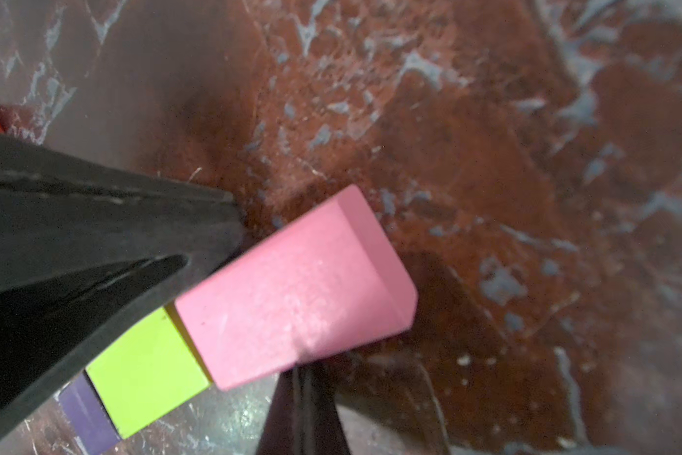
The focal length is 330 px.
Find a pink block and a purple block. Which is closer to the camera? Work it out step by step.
Pink block: pixel (318, 293), depth ≈ 7.5 cm
Purple block: pixel (83, 408), depth ≈ 13.4 cm
Comparison: 7.5 < 13.4
Answer: pink block
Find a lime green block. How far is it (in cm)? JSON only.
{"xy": [145, 375], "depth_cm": 11.0}
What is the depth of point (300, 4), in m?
0.080
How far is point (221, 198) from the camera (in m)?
0.088
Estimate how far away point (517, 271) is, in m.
0.069
